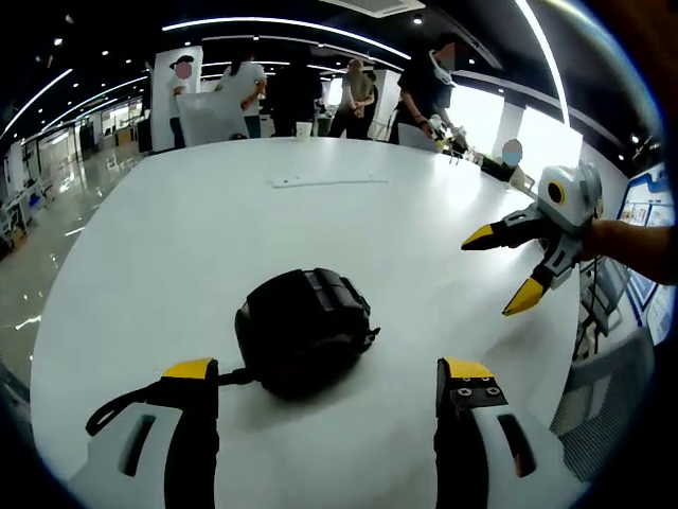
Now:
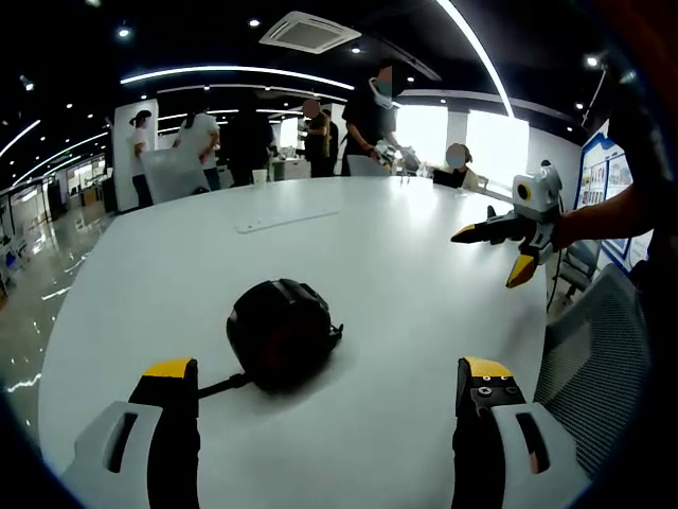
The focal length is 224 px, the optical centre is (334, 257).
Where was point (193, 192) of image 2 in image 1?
[230, 138]
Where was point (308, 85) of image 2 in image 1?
[364, 48]
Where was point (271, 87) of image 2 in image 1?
[325, 44]
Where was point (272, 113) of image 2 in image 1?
[323, 71]
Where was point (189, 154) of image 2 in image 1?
[230, 99]
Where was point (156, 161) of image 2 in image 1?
[194, 104]
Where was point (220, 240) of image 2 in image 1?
[251, 192]
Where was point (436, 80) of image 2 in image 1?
[498, 68]
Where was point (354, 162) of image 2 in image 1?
[404, 131]
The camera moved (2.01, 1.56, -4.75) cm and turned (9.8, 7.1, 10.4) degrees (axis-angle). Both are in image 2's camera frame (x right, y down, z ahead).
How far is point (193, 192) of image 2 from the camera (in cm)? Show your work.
In image 1: (230, 138)
Lens distortion: too large to triangulate
Depth ≈ 101.5 cm
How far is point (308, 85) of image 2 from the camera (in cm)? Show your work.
In image 1: (364, 48)
Lens distortion: too large to triangulate
Depth ≈ 410.4 cm
